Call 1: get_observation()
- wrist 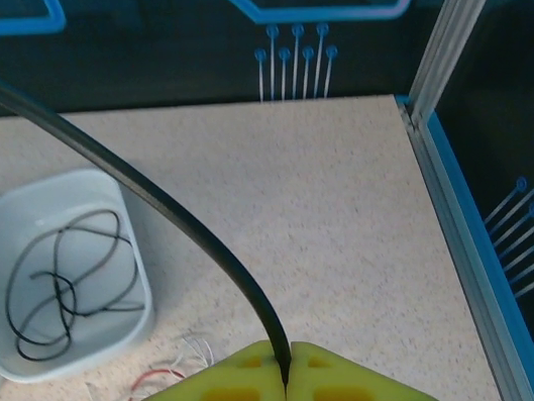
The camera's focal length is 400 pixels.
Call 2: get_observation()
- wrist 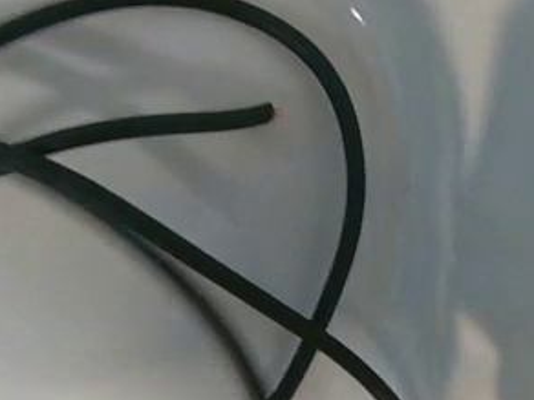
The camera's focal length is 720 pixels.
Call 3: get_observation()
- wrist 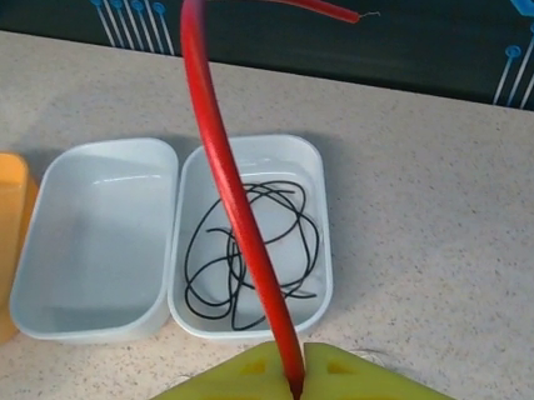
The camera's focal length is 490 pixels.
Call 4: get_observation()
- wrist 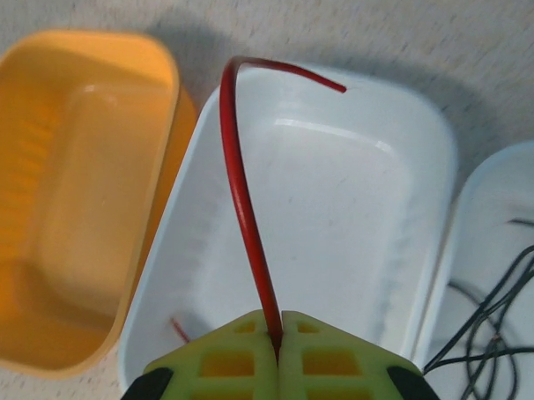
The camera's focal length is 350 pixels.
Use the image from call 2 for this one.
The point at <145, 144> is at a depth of 113 mm.
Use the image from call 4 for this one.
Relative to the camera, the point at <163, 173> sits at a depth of 234 mm.
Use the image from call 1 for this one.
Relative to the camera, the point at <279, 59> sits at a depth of 618 mm.
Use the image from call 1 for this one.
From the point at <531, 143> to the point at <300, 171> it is 298 mm.
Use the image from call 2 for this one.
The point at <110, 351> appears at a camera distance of 113 mm.
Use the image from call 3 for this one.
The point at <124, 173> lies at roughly 650 mm from the camera.
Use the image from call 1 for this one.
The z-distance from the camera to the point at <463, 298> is 484 mm.
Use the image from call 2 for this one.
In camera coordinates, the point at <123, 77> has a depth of 112 mm.
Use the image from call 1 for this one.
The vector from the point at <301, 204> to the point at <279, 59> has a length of 233 mm.
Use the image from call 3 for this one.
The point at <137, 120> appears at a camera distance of 721 mm.
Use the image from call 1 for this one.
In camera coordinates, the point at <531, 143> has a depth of 451 mm.
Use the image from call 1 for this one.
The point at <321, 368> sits 75 mm from the camera.
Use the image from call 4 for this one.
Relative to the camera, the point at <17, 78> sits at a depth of 284 mm.
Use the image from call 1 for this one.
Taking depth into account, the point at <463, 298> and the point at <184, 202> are 394 mm apart.
